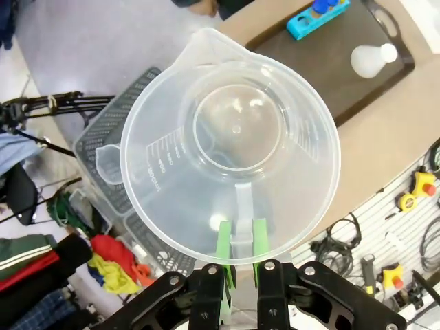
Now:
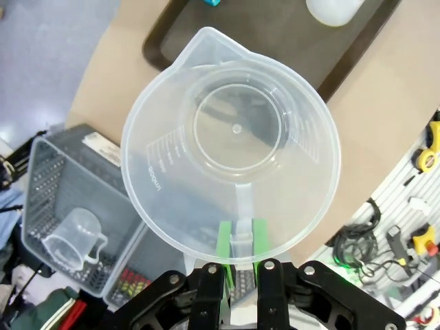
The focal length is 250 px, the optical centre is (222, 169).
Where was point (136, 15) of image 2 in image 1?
[245, 24]
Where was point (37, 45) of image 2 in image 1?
[108, 16]
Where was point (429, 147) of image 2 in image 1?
[411, 192]
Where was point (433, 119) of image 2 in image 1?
[418, 170]
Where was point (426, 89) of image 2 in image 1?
[415, 138]
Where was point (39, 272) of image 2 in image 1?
[19, 217]
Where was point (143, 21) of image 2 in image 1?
[248, 29]
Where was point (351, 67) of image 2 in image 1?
[367, 103]
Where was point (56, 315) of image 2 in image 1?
[29, 253]
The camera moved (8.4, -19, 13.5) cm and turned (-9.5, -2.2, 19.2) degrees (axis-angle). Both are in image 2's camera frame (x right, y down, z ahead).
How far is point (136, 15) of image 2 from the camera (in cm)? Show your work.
Same point in image 1: (245, 24)
Lens distortion: too large to triangulate
Depth by eye ≈ 34.3 cm
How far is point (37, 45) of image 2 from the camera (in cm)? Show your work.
Same point in image 1: (108, 16)
Lens distortion: too large to triangulate
Depth by eye ≈ 115.9 cm
